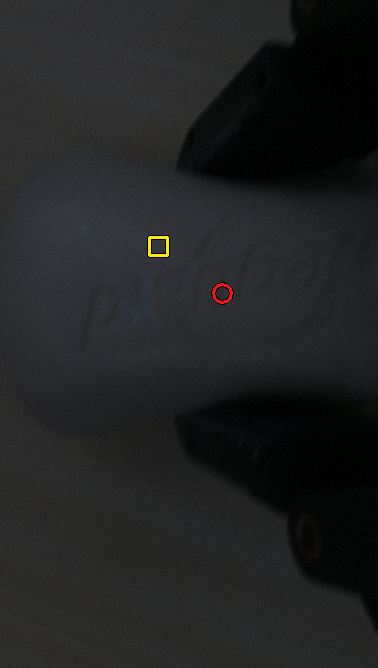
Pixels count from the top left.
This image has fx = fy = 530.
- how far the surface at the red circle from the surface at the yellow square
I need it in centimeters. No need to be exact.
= 1
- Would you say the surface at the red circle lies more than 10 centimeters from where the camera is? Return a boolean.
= false
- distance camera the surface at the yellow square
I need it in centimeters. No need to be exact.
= 7
